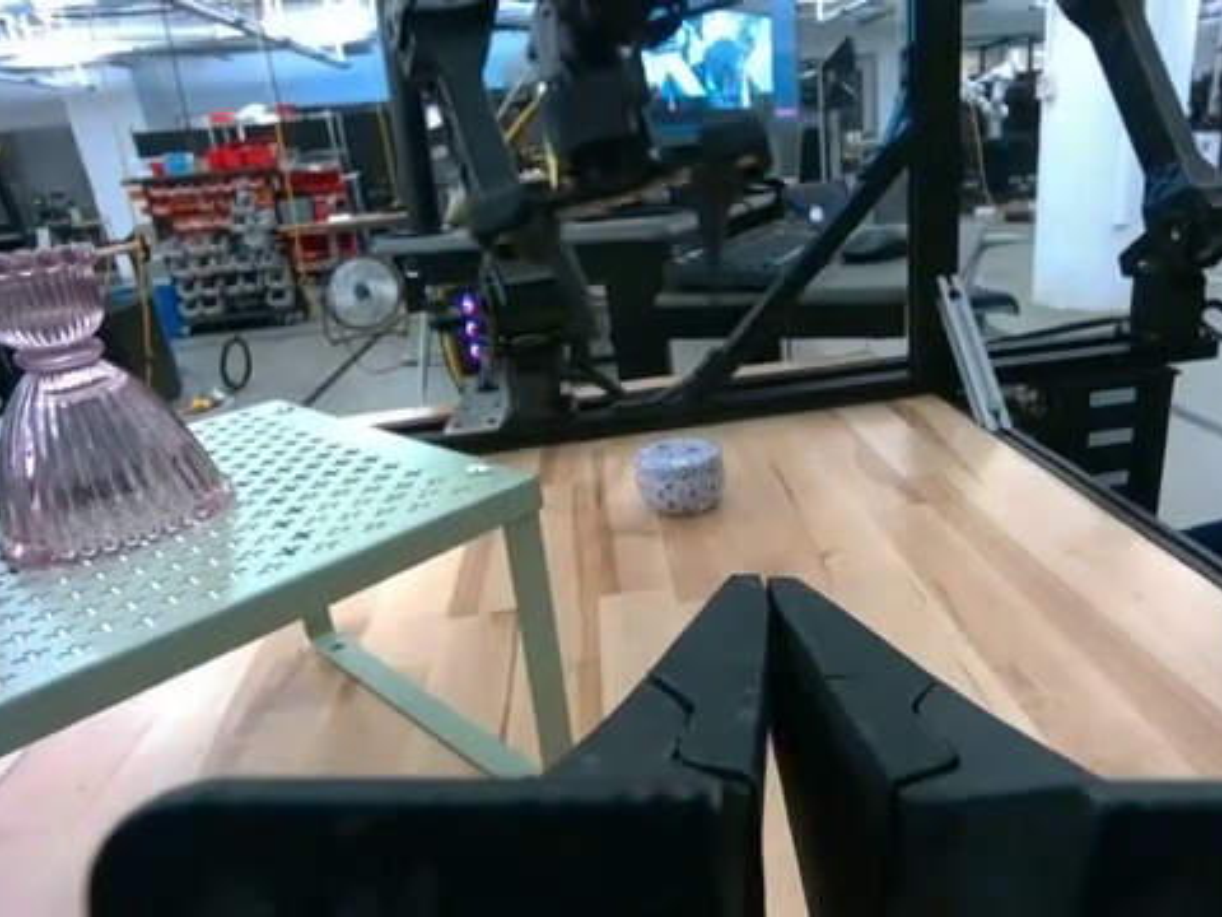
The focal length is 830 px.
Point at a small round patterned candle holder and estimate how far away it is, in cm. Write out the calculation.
Position in the image: (678, 462)
Opposite edges: (637, 477), (724, 477)
Span in the image = 724 - 637 = 87 px
Physical span ~ 5.8 cm
Distance from the camera = focal length * physical span / span in the image = 830 * 5.8 / 87 = 55.3 cm
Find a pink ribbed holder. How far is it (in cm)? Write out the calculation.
Position in the image: (108, 472)
Opposite edges: (57, 248), (123, 546)
Span in the image = sqrt((123 - 57)**2 + (546 - 248)**2) = 305 px
Physical span ~ 9.4 cm
Distance from the camera = focal length * physical span / span in the image = 830 * 9.4 / 305 = 25.6 cm
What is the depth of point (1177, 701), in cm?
34.3
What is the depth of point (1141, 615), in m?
0.404
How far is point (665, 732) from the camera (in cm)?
6.5
